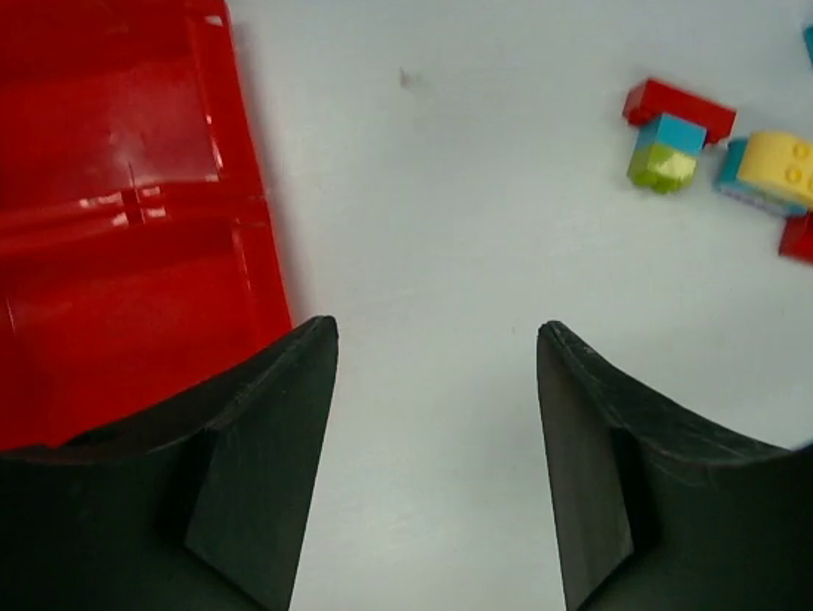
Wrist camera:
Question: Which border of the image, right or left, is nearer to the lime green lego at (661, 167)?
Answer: right

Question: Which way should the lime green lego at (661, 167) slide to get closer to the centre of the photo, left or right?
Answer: left

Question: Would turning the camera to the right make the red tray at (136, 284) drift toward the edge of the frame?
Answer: yes

